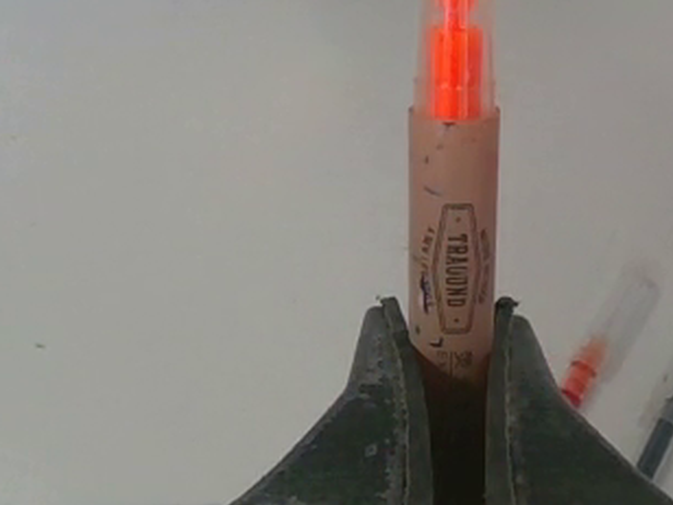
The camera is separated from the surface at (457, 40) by 4 inches.
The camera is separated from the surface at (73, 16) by 16 inches.
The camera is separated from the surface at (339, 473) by 3 inches.
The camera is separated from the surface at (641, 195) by 14 inches.
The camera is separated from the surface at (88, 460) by 13 inches.
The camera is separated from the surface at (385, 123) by 14 inches.
